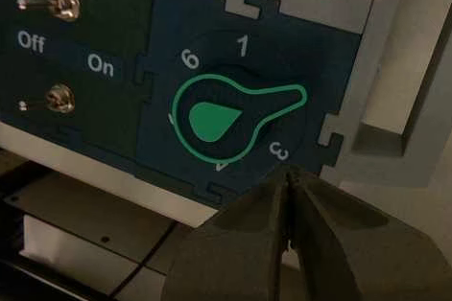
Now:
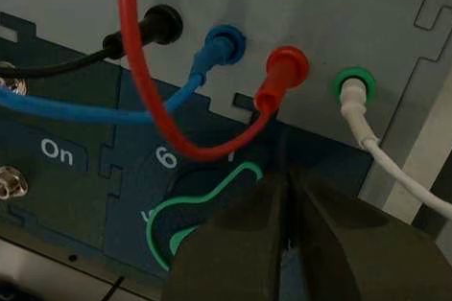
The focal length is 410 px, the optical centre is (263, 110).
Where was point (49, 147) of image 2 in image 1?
[94, 61]
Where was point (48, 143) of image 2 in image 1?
[94, 58]
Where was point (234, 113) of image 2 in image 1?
[245, 10]
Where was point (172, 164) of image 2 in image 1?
[195, 64]
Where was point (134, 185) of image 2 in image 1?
[163, 89]
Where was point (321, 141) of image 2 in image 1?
[316, 28]
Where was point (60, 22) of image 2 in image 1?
out of view
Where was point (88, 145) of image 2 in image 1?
[126, 55]
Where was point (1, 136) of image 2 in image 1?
[56, 56]
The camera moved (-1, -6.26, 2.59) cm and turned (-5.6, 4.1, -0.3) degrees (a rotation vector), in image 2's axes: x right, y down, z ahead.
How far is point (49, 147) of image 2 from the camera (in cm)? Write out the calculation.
Same point in image 1: (94, 61)
Lens distortion: small
Corrected for the turn = (94, 61) rotated by (5.6, -4.1, 0.3) degrees = (56, 16)
Parallax in y = 16 - 147 = -131 px
Pixels from centre = 16 - 110 = -94 px
Depth = (focal length * move down - pixels from centre * move ahead) / parallax = (410 * (-6.26) - (-94) * 2.59) / (-131) = (-2566.6 - (-243.46)) / (-131) = -2323.14 / (-131) = 17.7 cm
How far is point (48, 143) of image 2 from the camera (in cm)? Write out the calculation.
Same point in image 1: (94, 58)
Lens distortion: small
Corrected for the turn = (94, 58) rotated by (5.6, -4.1, 0.3) degrees = (56, 13)
Parallax in y = 13 - 143 = -130 px
Pixels from centre = 13 - 110 = -97 px
Depth = (focal length * move down - pixels from centre * move ahead) / parallax = (410 * (-6.26) - (-97) * 2.59) / (-130) = (-2566.6 - (-251.23)) / (-130) = -2315.37 / (-130) = 17.8 cm
